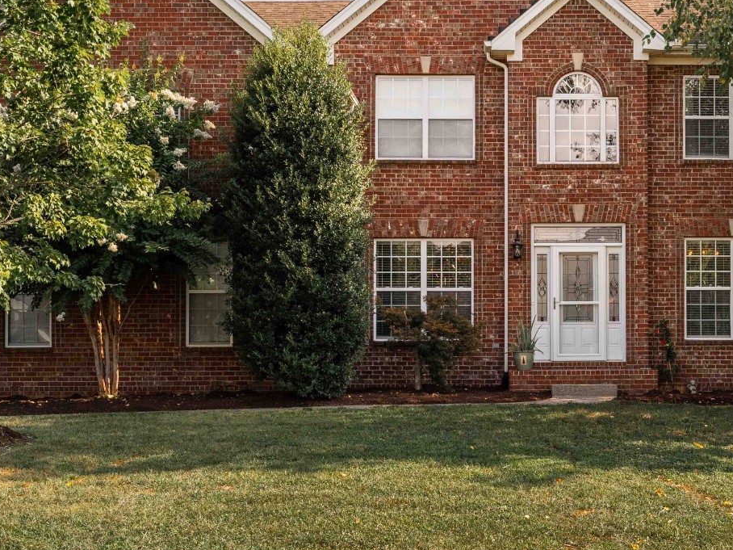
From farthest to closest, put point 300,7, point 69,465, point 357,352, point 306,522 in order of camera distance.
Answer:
point 300,7
point 357,352
point 69,465
point 306,522

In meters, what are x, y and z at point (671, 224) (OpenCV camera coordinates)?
(5.37, -0.88, 17.19)

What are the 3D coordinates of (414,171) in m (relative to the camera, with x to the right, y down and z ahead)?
(0.86, -1.79, 17.46)

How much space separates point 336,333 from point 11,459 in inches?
228

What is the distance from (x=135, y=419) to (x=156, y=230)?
3.04 metres

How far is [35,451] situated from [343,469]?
11.9 ft

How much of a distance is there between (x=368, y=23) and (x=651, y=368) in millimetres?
7759

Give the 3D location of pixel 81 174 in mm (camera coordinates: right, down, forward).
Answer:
(-3182, -1128, 11671)

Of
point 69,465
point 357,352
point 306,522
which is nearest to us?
point 306,522

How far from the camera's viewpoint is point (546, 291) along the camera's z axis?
1721cm

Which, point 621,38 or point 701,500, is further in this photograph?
point 621,38

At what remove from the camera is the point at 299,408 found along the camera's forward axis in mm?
14289

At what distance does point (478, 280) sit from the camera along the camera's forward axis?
56.8 ft

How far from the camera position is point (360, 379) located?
17114 millimetres

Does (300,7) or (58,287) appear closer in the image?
(58,287)

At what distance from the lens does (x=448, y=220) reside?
17.4 m

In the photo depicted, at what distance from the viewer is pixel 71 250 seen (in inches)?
588

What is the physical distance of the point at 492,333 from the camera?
56.2 feet

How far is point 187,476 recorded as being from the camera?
9175 millimetres

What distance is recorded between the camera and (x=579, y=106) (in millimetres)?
17255

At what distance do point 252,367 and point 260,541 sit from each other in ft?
28.5

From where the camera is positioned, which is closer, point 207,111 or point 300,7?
point 207,111

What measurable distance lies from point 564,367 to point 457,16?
6.44 metres
